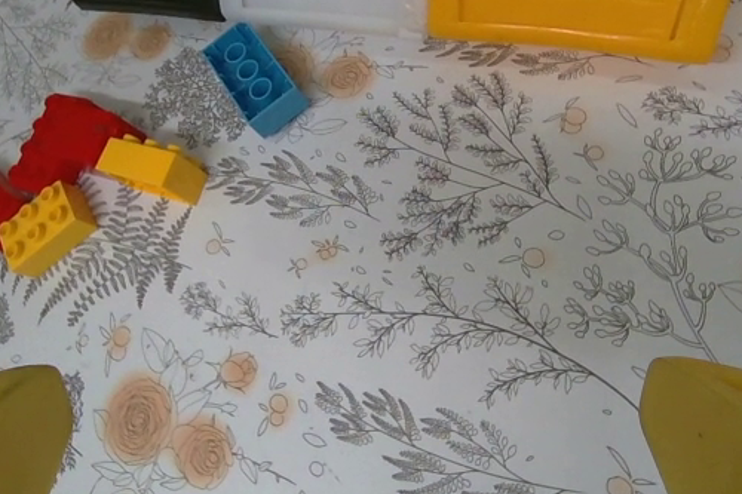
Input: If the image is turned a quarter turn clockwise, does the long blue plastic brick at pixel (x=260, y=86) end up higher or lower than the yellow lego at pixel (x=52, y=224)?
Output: lower
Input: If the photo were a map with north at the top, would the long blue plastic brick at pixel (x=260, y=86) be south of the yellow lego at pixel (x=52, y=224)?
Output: no
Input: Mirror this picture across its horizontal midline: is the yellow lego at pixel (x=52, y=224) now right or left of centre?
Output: left
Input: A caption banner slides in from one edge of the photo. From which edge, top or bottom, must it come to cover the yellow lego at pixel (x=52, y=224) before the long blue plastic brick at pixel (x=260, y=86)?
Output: bottom
